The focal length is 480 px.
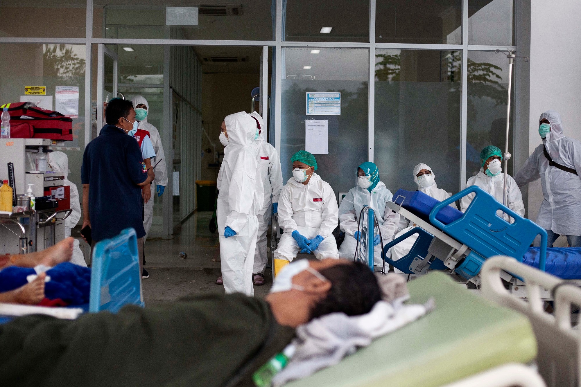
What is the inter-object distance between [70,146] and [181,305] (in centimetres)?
436

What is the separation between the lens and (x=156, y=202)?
23.8ft

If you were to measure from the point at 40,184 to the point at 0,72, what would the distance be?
7.90ft

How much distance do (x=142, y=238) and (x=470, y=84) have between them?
3.70 m

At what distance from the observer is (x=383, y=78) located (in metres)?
5.07

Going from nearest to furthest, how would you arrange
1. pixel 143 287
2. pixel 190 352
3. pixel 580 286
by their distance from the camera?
pixel 190 352
pixel 580 286
pixel 143 287

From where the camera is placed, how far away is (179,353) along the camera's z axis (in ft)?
4.51

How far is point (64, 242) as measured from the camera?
7.65 ft

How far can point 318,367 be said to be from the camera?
1387 mm

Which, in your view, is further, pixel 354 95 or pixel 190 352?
pixel 354 95

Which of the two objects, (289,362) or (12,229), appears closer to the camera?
(289,362)

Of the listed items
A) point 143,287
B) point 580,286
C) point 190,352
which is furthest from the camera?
point 143,287

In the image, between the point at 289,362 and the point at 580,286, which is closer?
the point at 289,362

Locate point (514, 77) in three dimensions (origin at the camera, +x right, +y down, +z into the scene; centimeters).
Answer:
(241, -124, 513)

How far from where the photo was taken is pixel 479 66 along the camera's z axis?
201 inches

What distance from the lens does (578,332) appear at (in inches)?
53.3

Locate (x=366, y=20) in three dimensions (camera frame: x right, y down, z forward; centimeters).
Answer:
(82, -185, 511)

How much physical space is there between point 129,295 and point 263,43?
11.4 ft

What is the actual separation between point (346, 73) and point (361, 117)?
1.63 ft

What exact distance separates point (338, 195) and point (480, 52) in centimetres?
214

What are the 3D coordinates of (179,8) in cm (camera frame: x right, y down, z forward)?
(-125, -209, 537)

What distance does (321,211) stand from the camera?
4.46 metres

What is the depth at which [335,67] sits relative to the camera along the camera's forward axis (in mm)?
5066
